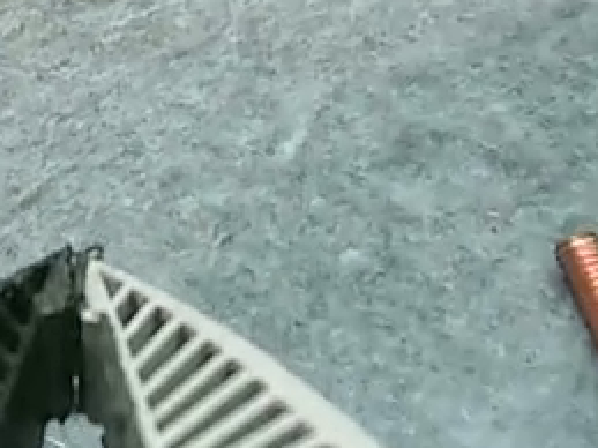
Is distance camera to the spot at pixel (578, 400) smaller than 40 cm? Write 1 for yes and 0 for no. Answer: 1
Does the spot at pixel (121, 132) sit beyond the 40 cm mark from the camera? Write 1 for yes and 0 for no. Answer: 0
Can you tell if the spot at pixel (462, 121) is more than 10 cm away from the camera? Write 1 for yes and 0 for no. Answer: 1
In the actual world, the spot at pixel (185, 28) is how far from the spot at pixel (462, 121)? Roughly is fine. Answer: approx. 6 cm
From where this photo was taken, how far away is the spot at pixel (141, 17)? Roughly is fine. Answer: approx. 23 cm
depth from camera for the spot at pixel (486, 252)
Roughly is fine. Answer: approx. 22 cm
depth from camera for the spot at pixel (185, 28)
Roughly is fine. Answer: approx. 23 cm
